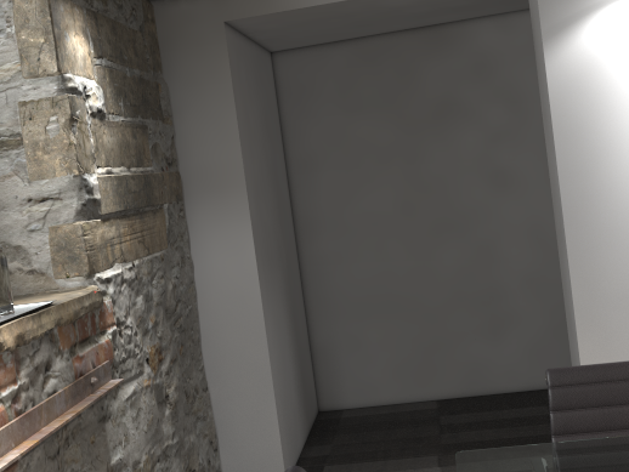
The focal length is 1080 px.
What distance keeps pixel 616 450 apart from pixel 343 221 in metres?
3.84

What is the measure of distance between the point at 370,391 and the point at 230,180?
190 cm

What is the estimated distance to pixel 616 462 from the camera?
2067 millimetres

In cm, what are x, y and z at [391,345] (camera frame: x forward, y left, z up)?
(595, -42, -60)

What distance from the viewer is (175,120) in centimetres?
460

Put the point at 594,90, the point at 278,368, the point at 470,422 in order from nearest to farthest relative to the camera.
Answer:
1. the point at 594,90
2. the point at 278,368
3. the point at 470,422

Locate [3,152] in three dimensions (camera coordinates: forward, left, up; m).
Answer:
(3.29, 0.96, 0.26)

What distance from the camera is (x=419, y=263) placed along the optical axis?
19.4 ft

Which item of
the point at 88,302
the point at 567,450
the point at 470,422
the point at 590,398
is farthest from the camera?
the point at 470,422

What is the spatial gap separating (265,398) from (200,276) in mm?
600

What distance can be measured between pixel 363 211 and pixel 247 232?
1.43 metres

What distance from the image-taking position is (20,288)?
10.8 ft

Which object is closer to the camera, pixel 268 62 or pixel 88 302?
pixel 88 302

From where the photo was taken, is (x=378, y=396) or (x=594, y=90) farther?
(x=378, y=396)

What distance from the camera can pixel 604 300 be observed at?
14.7ft

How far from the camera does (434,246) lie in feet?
19.3

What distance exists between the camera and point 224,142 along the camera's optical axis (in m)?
4.59

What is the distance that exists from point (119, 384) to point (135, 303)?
1.81 feet

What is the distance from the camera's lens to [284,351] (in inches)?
200

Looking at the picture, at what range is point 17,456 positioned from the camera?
2402 millimetres

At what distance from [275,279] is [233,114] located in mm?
885

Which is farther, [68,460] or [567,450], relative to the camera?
[68,460]

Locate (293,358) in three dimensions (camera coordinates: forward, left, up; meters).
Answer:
(5.32, 0.11, -0.61)
